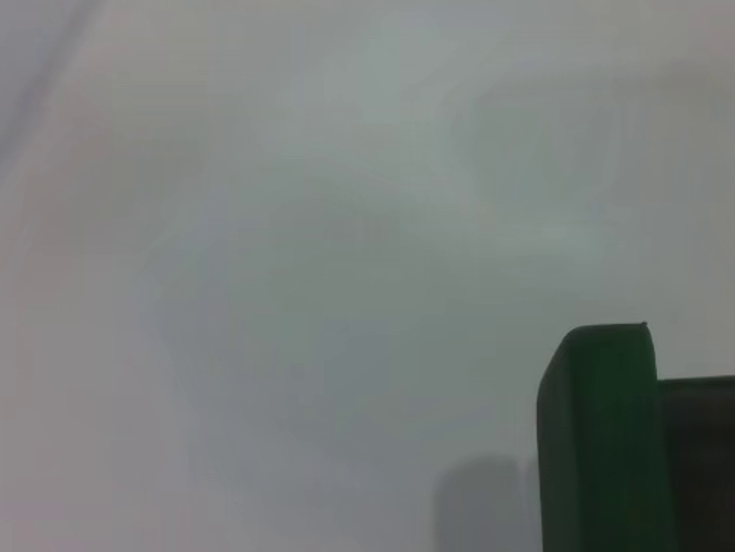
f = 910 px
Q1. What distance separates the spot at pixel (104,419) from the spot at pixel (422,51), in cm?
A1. 18.9

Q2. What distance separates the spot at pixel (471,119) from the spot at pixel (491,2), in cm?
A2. 5.4

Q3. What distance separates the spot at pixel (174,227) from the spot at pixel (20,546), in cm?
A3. 13.0

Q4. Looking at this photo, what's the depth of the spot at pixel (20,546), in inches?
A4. 13.1

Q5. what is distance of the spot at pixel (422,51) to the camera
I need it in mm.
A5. 368

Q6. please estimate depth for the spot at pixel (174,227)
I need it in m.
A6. 0.366

